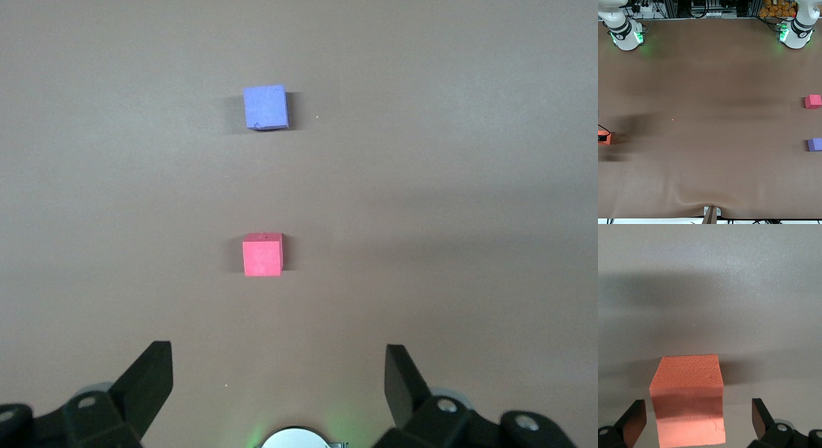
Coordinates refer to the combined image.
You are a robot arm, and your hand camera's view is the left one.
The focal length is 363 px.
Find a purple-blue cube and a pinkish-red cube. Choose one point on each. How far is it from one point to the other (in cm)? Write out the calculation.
Purple-blue cube: at (265, 105), depth ~ 53.9 cm
Pinkish-red cube: at (261, 255), depth ~ 58.9 cm
Difference across the image ~ 22.7 cm
Depth difference = 58.9 - 53.9 = 5.0 cm
Straight-line distance = sqrt(difference across the image**2 + depth difference**2) = sqrt(22.7**2 + 5.0**2) = 23.2 cm
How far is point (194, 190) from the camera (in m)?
0.627
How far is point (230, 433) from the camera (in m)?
0.729
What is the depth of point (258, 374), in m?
0.699
